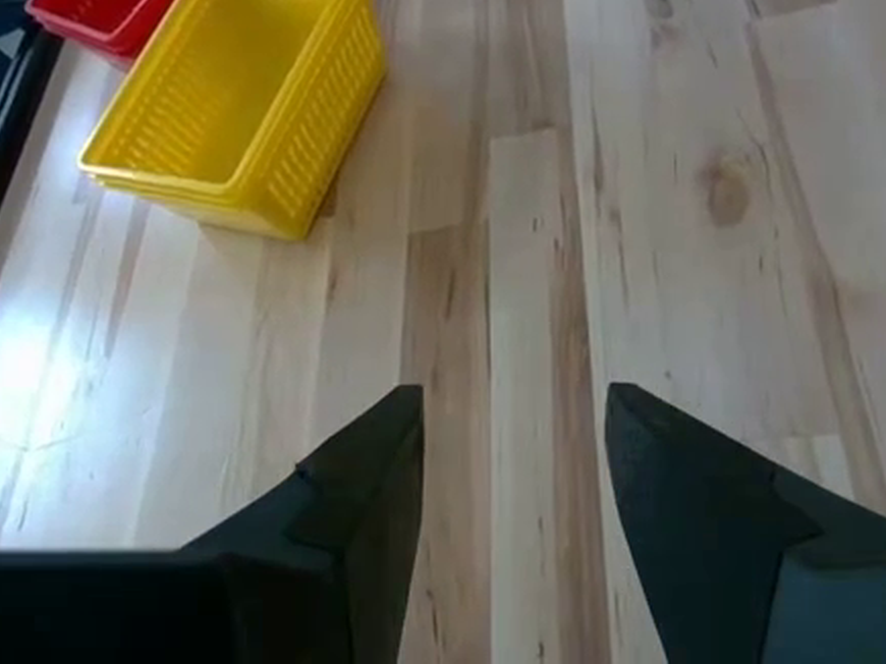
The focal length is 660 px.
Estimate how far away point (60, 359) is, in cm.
38.9
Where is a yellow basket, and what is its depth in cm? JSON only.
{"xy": [239, 106], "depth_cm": 41.8}
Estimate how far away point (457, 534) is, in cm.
27.1
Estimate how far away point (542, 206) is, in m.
0.33
